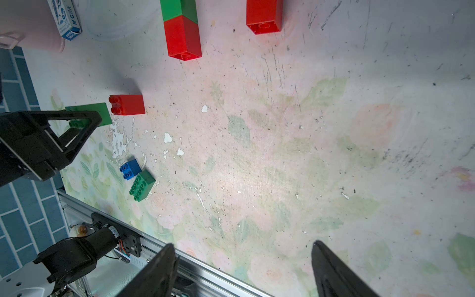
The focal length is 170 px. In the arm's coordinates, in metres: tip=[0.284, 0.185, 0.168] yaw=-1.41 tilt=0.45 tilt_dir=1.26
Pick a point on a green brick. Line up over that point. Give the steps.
Green brick: pixel (183, 9)
Where the gripper would land: (286, 163)
Offset right in the image ≈ -0.135 m
Offset up in the image ≈ 0.182 m
Image right, in the arm's axes = (cos(yaw), sin(yaw)) = (cos(-1.41), sin(-1.41)) = (0.160, -0.987)
Image up, in the arm's axes = (-sin(yaw), cos(yaw)) = (0.987, 0.160)
Move = offset right × image right + offset up × image up = -0.135 × (0.160, -0.987) + 0.182 × (0.987, 0.160) = (0.158, 0.162) m
New position = tip + move = (0.284, 0.185) + (0.158, 0.162) = (0.442, 0.347) m
Length of the move = √(0.158² + 0.162²) = 0.226 m
Lined up before the move (within 0.02 m)? 0.226 ≥ 0.02, so no
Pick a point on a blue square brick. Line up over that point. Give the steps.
Blue square brick: pixel (131, 169)
Where the gripper would land: (286, 163)
Offset right in the image ≈ -0.313 m
Offset up in the image ≈ -0.051 m
Image right, in the arm's axes = (cos(yaw), sin(yaw)) = (cos(-1.41), sin(-1.41)) = (0.160, -0.987)
Image up, in the arm's axes = (-sin(yaw), cos(yaw)) = (0.987, 0.160)
Move = offset right × image right + offset up × image up = -0.313 × (0.160, -0.987) + (-0.051) × (0.987, 0.160) = (-0.100, 0.301) m
New position = tip + move = (0.284, 0.185) + (-0.100, 0.301) = (0.184, 0.486) m
Length of the move = √((-0.100)² + 0.301²) = 0.317 m
Lined up before the move (within 0.02 m)? 0.317 ≥ 0.02, so no
